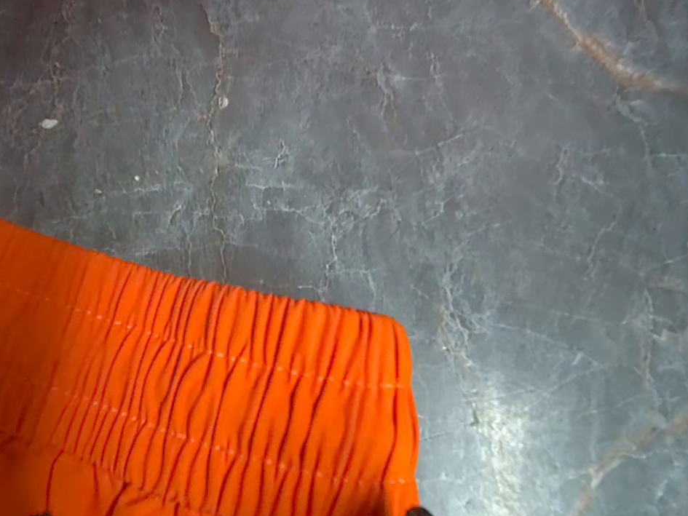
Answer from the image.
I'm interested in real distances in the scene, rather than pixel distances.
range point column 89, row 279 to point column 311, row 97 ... 98 mm
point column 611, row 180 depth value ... 187 mm
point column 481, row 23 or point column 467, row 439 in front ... point column 467, row 439
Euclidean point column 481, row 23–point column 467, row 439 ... 137 mm
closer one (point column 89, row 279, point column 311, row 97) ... point column 89, row 279
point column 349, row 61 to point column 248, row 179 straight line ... 56 mm
